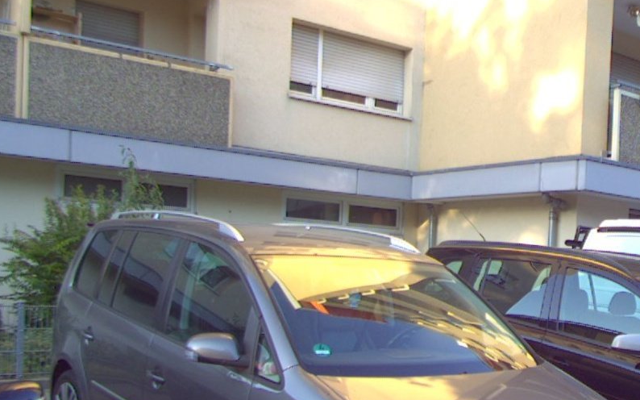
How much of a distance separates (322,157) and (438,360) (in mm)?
9840

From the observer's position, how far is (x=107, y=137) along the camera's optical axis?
11.8 m

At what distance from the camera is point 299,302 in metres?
5.73

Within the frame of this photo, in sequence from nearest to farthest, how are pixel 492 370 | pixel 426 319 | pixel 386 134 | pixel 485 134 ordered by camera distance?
pixel 492 370
pixel 426 319
pixel 485 134
pixel 386 134

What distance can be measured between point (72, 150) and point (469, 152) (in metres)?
6.27

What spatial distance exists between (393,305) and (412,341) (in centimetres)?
115

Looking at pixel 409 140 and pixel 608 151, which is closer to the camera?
pixel 608 151

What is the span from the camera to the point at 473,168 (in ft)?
41.9

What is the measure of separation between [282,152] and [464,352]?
30.9 feet

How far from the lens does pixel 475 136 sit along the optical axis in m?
13.8

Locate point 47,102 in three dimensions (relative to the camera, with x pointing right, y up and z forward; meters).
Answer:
(-3.57, 1.21, 11.83)

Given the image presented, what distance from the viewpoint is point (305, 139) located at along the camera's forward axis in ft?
45.9

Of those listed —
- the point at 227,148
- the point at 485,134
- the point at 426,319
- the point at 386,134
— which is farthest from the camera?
the point at 386,134

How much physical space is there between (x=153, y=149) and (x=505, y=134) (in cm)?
549

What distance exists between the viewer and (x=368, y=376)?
320cm

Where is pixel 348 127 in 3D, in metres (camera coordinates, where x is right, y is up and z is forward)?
(0.55, 1.20, 14.40)

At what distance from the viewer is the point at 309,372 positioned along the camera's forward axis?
3232 millimetres

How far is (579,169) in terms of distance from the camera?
35.7 ft

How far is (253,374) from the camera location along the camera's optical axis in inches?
139

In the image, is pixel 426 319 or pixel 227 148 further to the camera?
pixel 227 148

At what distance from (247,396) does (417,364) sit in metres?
0.74

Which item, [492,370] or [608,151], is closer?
[492,370]

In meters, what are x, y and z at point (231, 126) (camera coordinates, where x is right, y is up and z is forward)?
(-1.32, 1.08, 13.17)
